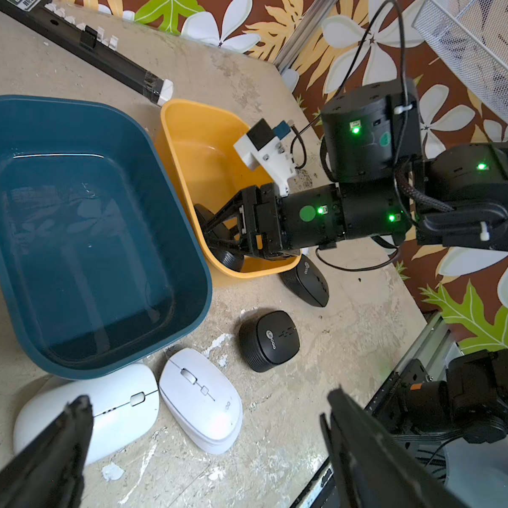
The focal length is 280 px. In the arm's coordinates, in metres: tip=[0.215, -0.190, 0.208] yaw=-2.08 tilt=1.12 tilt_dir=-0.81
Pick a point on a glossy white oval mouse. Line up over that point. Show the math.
Glossy white oval mouse: at (116, 404)
Spot straight below the gripper: (103, 428)
Error right in the picture ≈ 0.006 m
Error up in the picture ≈ 0.016 m
Picture right, in the arm's axes = (cos(yaw), sin(yaw)) = (cos(-2.08), sin(-2.08)) = (-0.487, -0.873)
Picture up, in the arm's axes = (-sin(yaw), cos(yaw)) = (0.873, -0.487)
Move = error right × picture right + error up × picture up = 0.006 × (-0.487, -0.873) + 0.016 × (0.873, -0.487) = (0.011, -0.013) m
Goal = tip + move = (0.215, -0.190) + (0.011, -0.013) = (0.226, -0.203) m
Distance to move = √(0.011² + (-0.013)²) = 0.017 m
Lined up before the move (within 0.02 m)? 0.017 < 0.02, so yes
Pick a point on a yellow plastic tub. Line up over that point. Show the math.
Yellow plastic tub: at (200, 145)
Spot straight below the gripper: (103, 428)
Error right in the picture ≈ 0.077 m
Error up in the picture ≈ 0.364 m
Picture right, in the arm's axes = (cos(yaw), sin(yaw)) = (cos(-2.08), sin(-2.08)) = (-0.487, -0.873)
Picture up, in the arm's axes = (-sin(yaw), cos(yaw)) = (0.873, -0.487)
Move = error right × picture right + error up × picture up = 0.077 × (-0.487, -0.873) + 0.364 × (0.873, -0.487) = (0.280, -0.244) m
Goal = tip + move = (0.215, -0.190) + (0.280, -0.244) = (0.495, -0.434) m
Distance to move = √(0.280² + (-0.244)²) = 0.371 m
Lined up before the move (within 0.02 m)? 0.371 ≥ 0.02, so no
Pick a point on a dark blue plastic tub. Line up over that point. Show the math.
Dark blue plastic tub: at (75, 228)
Spot straight below the gripper: (103, 428)
Error right in the picture ≈ -0.059 m
Error up in the picture ≈ 0.169 m
Picture right, in the arm's axes = (cos(yaw), sin(yaw)) = (cos(-2.08), sin(-2.08)) = (-0.487, -0.873)
Picture up, in the arm's axes = (-sin(yaw), cos(yaw)) = (0.873, -0.487)
Move = error right × picture right + error up × picture up = -0.059 × (-0.487, -0.873) + 0.169 × (0.873, -0.487) = (0.176, -0.031) m
Goal = tip + move = (0.215, -0.190) + (0.176, -0.031) = (0.391, -0.221) m
Distance to move = √(0.176² + (-0.031)²) = 0.179 m
Lined up before the move (within 0.02 m)? 0.179 ≥ 0.02, so no
